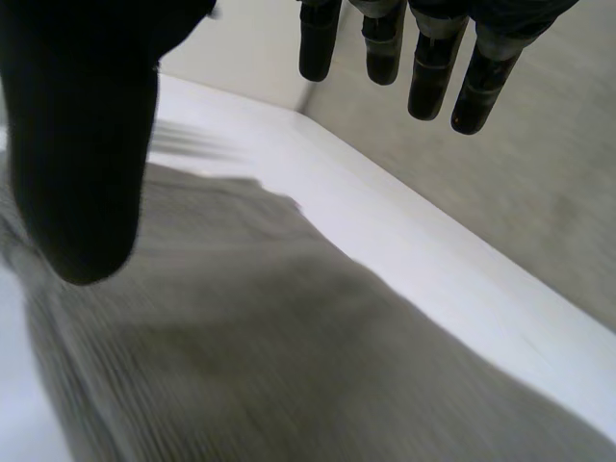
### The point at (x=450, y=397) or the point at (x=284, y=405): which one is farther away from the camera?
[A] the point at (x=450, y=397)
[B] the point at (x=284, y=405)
A

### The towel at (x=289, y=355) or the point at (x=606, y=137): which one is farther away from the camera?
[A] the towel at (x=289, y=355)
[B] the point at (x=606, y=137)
B

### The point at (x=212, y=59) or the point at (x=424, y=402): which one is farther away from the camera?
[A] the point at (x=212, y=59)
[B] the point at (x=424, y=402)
A

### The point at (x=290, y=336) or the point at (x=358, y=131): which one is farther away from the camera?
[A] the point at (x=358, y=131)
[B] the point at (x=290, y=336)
A

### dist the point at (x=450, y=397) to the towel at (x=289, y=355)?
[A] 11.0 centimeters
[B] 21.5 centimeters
A

